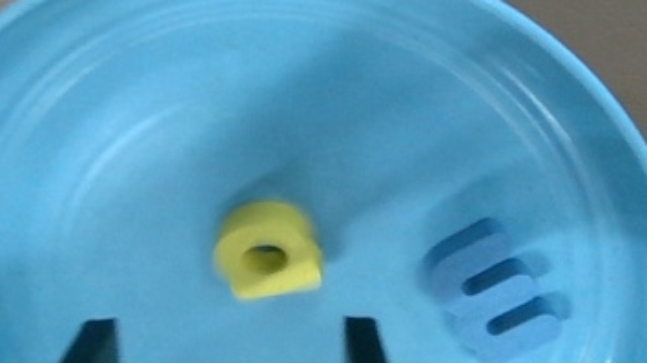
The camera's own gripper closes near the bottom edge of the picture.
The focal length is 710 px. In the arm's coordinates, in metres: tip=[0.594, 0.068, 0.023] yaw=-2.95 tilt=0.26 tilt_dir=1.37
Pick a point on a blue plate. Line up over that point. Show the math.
Blue plate: pixel (186, 79)
Going straight down, the gripper lands at: (245, 293)
Offset right in the picture ≈ -0.012 m
Offset up in the picture ≈ 0.059 m
Picture right, in the arm's axes = (cos(yaw), sin(yaw)) = (cos(-2.95), sin(-2.95)) = (-0.982, -0.190)
Picture up, in the arm's axes = (-sin(yaw), cos(yaw)) = (0.190, -0.982)
Move = offset right × picture right + offset up × picture up = -0.012 × (-0.982, -0.190) + 0.059 × (0.190, -0.982) = (0.023, -0.056) m
Goal = tip + move = (0.594, 0.068) + (0.023, -0.056) = (0.617, 0.012) m
Distance to move = √(0.023² + (-0.056)²) = 0.061 m
Already lined up (within 0.02 m)? 0.061 ≥ 0.02, so no
